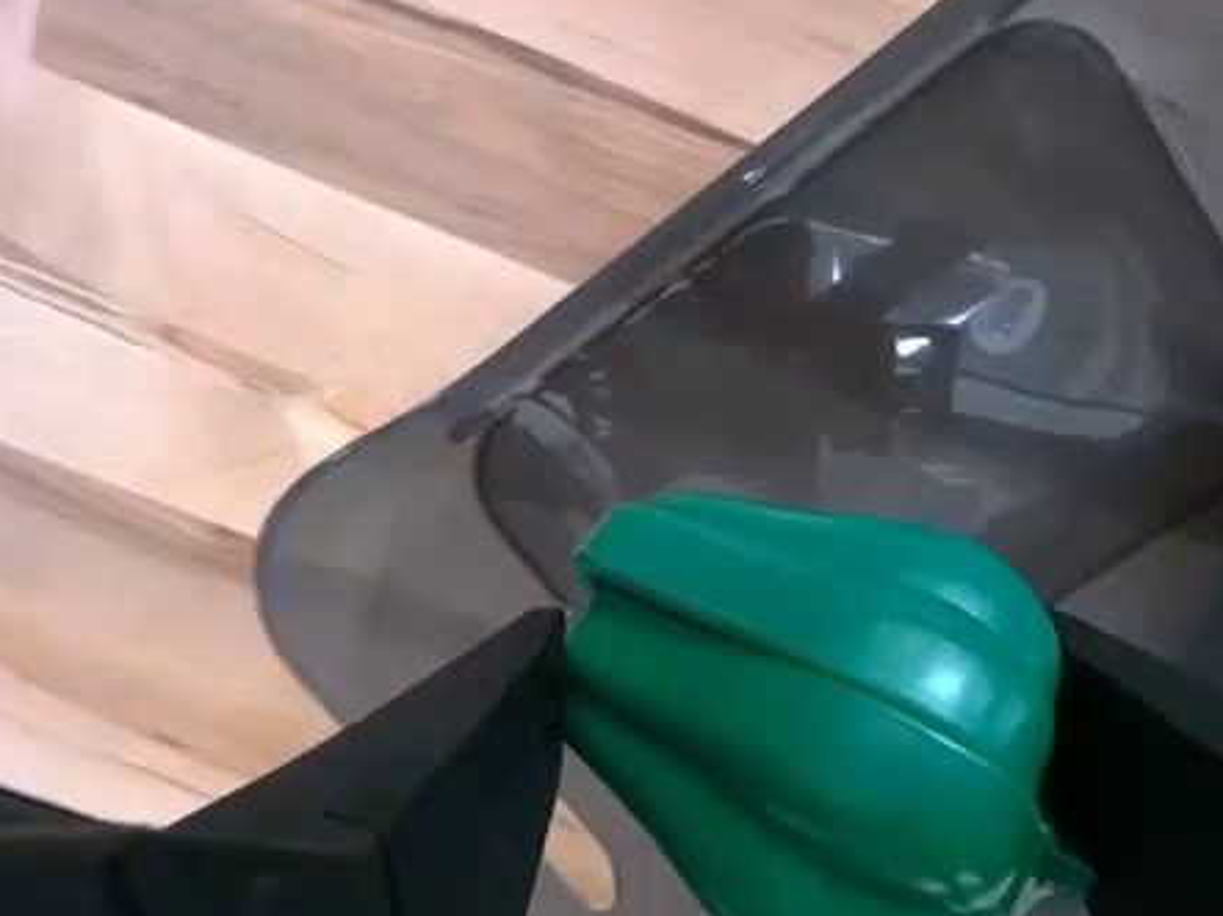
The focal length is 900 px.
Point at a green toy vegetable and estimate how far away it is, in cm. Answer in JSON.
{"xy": [814, 695], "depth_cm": 8.2}
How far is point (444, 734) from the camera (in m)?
0.072
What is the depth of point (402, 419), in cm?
21.6
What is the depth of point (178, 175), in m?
0.202
